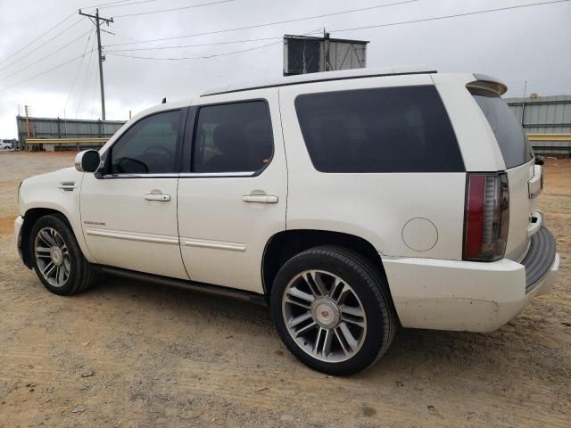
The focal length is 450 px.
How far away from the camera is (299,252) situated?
318 cm

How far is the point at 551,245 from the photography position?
3.21 meters

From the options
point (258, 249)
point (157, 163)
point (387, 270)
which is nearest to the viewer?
point (387, 270)

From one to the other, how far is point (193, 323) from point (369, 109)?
2264mm

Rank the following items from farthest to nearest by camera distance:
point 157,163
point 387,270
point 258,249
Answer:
point 157,163 → point 258,249 → point 387,270

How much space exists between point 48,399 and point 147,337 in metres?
0.91

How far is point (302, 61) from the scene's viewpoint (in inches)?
796

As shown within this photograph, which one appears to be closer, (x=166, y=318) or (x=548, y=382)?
(x=548, y=382)

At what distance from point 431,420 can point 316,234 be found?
1.28 metres

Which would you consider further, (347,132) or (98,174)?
(98,174)

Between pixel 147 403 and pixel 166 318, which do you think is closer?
pixel 147 403

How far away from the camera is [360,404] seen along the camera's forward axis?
8.66 ft

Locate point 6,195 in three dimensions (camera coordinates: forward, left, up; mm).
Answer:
(12430, 7636, 501)

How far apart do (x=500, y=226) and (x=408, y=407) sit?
1.16 m

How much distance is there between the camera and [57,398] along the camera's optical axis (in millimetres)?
2729

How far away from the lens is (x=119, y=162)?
155 inches

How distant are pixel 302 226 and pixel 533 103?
19.4 meters

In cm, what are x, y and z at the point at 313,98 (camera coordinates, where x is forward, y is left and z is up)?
(299, -19, 76)

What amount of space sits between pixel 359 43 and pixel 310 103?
20.7 meters

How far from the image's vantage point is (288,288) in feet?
9.82

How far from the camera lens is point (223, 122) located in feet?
11.1

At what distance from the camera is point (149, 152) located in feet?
12.4

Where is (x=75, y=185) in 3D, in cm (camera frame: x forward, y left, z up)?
(410, 190, 26)
